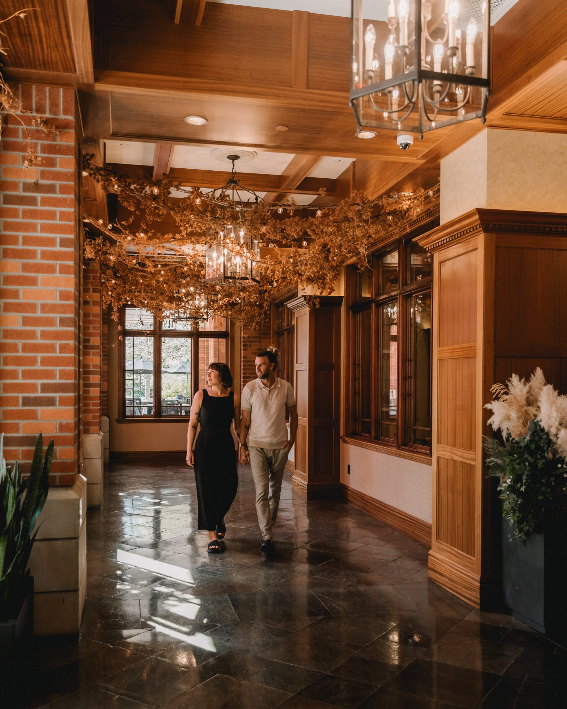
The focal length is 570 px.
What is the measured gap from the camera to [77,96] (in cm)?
317

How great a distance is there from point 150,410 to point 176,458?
3.50 feet

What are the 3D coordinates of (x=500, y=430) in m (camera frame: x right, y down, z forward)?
(1.37, 0.48, 3.57)

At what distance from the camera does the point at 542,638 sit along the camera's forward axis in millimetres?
3137

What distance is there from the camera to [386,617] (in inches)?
132

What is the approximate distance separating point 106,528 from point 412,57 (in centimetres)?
499

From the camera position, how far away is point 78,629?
3002mm

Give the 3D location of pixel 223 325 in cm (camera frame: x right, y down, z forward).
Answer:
(-123, -60, 1160)

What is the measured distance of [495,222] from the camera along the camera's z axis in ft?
11.7

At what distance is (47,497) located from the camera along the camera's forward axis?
293 cm

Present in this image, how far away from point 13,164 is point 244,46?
1.46 m

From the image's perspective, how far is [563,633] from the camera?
10.3 feet

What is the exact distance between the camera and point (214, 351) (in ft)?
38.0

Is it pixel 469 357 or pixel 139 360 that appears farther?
pixel 139 360

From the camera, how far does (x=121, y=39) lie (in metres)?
3.12

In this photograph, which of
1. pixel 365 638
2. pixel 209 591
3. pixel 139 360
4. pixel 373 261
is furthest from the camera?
pixel 139 360

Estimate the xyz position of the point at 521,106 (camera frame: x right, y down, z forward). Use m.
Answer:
(1.43, -1.49, 3.40)

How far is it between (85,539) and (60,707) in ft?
3.42

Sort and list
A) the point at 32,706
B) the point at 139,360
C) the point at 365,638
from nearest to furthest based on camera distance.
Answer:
1. the point at 32,706
2. the point at 365,638
3. the point at 139,360

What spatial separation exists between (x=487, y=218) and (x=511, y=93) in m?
0.71

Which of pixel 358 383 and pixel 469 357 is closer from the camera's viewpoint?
pixel 469 357

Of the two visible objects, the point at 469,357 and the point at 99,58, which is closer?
the point at 99,58

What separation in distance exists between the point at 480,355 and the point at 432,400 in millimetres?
778
